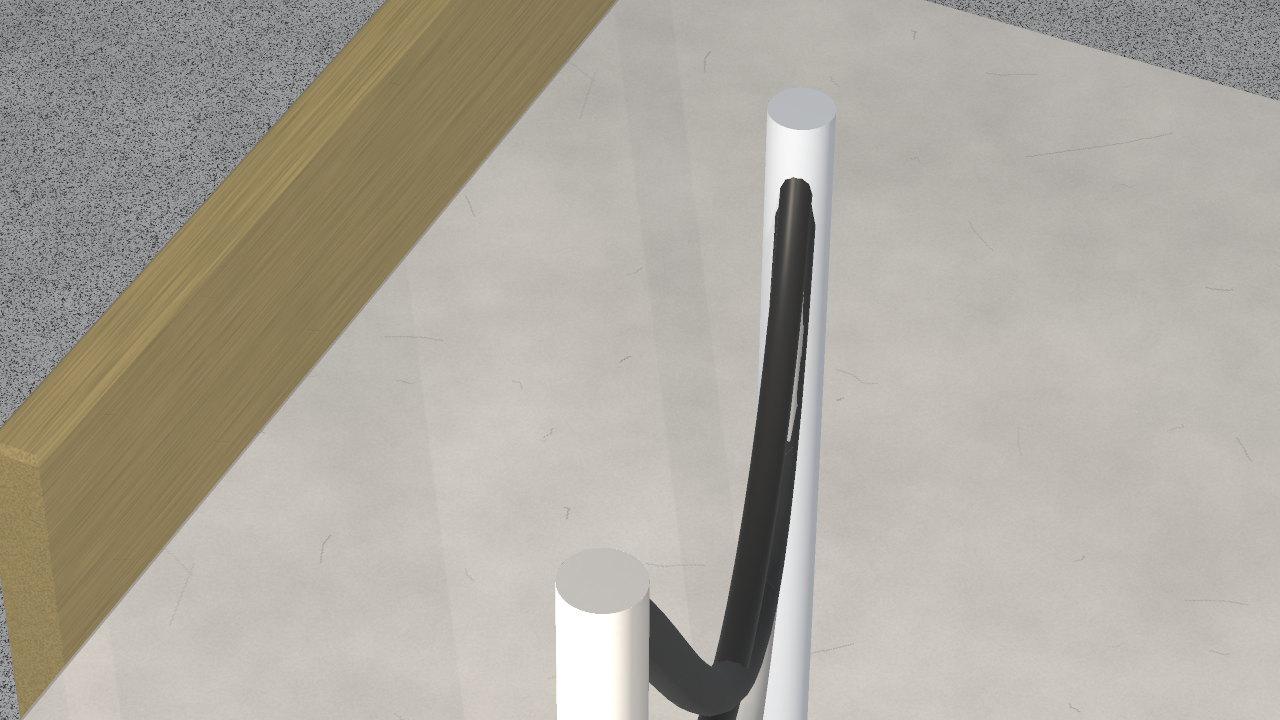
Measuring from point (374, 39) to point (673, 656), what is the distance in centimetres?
173.6

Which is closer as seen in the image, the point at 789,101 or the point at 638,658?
the point at 638,658

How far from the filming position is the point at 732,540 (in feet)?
3.729

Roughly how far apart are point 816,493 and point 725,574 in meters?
0.244

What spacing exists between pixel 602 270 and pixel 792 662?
330 millimetres

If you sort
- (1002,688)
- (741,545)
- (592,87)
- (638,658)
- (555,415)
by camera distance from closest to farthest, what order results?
(638,658) < (741,545) < (1002,688) < (555,415) < (592,87)

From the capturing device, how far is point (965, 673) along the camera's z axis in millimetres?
1097

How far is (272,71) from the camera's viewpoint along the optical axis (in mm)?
2719

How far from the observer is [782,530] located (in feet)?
2.733

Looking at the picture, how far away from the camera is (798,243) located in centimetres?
82.2

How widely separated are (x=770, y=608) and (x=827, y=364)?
0.385 meters

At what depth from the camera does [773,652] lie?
2.992ft

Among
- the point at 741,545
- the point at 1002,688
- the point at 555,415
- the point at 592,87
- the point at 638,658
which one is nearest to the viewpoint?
the point at 638,658

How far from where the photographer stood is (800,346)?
0.836m

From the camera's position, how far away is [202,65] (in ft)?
8.935

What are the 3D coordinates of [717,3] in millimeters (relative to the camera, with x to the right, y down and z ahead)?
(26, -119, 1331)

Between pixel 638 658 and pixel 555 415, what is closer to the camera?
pixel 638 658

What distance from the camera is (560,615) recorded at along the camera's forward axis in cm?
51.2

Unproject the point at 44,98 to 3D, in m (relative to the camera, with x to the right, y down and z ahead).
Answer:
(-0.404, -0.177, 2.695)

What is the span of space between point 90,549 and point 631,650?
1625mm

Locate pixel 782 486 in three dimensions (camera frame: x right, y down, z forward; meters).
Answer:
(0.030, 0.027, 0.837)

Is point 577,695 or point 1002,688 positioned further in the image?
point 1002,688

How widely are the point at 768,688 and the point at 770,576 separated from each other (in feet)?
0.336
